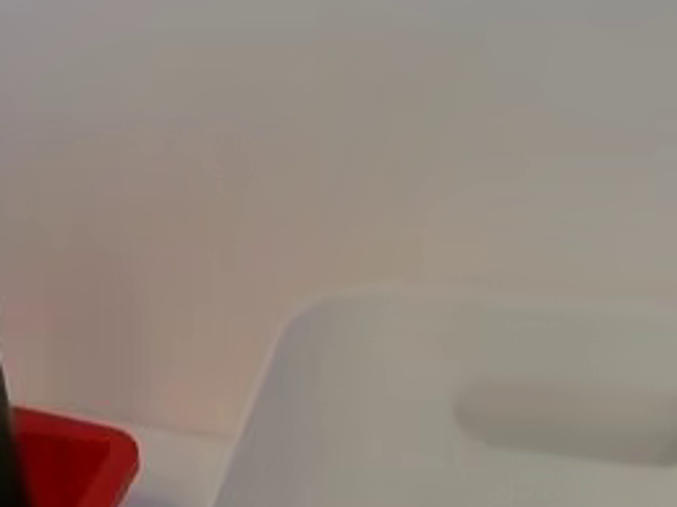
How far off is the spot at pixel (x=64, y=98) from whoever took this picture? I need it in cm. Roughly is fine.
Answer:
40 cm
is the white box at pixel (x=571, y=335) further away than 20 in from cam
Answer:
no
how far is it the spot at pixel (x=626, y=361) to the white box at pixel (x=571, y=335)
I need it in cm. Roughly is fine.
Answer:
2 cm
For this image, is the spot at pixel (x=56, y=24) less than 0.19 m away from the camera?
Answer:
no
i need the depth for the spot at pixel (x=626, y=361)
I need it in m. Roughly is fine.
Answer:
0.35 m
